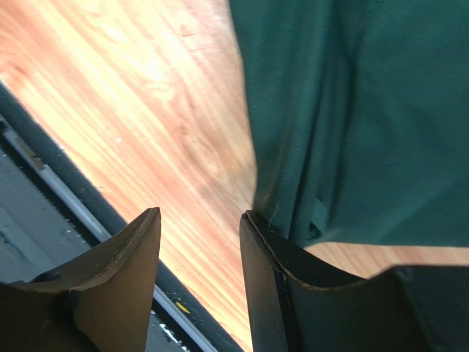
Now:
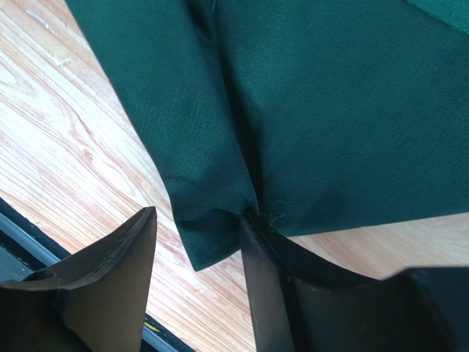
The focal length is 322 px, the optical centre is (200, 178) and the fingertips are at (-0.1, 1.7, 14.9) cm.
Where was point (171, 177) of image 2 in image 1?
[266, 168]
